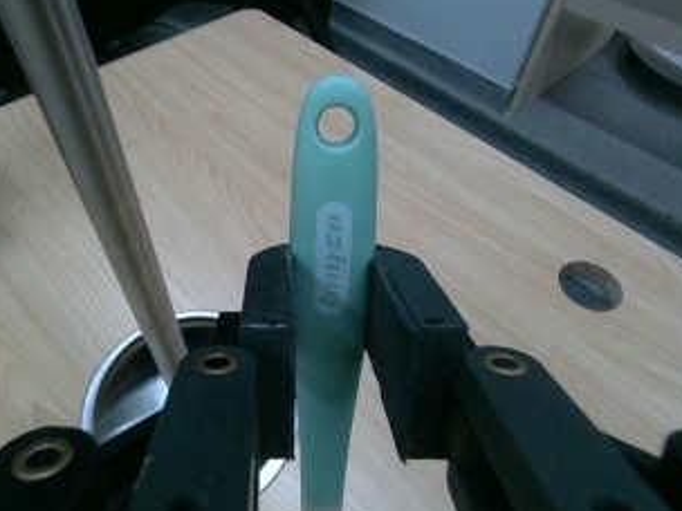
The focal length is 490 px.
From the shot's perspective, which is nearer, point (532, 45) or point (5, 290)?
point (5, 290)

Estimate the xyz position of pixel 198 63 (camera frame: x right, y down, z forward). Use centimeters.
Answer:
(-17.4, -23.4, 57.7)

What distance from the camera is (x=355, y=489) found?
30.2 centimetres

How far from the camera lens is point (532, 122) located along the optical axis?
5.002 feet

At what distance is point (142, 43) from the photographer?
1.544 meters

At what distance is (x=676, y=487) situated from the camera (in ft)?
0.197

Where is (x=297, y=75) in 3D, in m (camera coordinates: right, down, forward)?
(-0.053, -0.214, 0.575)

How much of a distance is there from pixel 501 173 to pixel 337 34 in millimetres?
1476

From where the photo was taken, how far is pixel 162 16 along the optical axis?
63.10 inches

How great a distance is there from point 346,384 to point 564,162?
1.467m

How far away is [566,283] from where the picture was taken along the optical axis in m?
0.416

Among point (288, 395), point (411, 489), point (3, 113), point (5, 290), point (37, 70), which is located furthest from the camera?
point (3, 113)

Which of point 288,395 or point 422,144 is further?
point 422,144

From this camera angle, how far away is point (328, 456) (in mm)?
132

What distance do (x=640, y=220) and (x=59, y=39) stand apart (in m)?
1.445

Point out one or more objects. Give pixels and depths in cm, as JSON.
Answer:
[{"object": "handle", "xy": [333, 211], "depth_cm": 9.3}, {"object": "pole", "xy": [95, 178], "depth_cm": 14.8}]

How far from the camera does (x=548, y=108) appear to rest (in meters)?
1.572

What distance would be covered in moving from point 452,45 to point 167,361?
5.029ft
